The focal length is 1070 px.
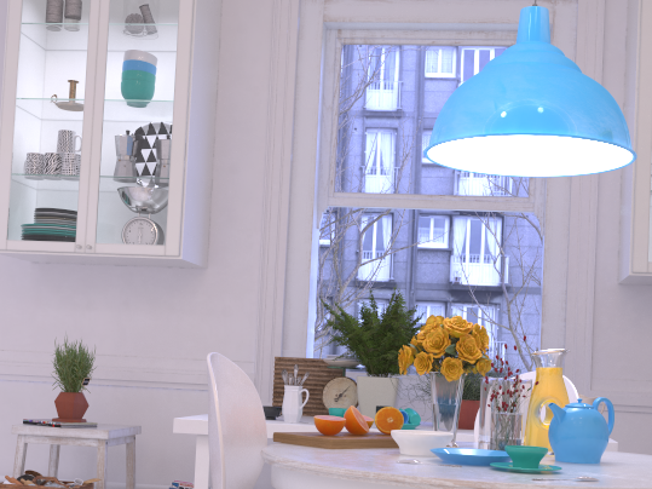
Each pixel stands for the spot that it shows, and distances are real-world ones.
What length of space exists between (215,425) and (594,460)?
2.85ft

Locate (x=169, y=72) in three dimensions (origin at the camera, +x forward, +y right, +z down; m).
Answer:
(4.53, -0.64, -0.71)

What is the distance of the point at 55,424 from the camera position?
4244mm

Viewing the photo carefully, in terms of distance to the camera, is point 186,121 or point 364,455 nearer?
point 364,455

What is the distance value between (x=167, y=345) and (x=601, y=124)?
2.65 meters

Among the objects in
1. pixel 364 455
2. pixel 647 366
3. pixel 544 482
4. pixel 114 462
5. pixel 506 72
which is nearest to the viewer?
pixel 544 482

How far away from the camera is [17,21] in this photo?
4662mm

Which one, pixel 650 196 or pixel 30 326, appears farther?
pixel 30 326

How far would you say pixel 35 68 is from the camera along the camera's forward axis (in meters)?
4.62

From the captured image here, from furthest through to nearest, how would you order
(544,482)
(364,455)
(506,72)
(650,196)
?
(650,196) > (506,72) > (364,455) > (544,482)

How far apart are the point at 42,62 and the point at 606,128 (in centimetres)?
275

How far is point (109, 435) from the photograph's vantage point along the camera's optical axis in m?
4.20

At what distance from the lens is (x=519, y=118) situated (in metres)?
2.65

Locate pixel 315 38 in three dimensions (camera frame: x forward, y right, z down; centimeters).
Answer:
(490, -5, -92)

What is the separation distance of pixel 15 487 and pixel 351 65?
2.35m

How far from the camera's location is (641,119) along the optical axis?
4.20 meters

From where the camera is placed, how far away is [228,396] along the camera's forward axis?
8.33 ft

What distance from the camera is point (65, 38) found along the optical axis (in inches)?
182

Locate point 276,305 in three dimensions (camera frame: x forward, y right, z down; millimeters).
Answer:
(4741, -218, 271)

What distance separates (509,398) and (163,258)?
2160 millimetres

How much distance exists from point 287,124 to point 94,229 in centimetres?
98

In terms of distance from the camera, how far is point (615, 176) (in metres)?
4.58
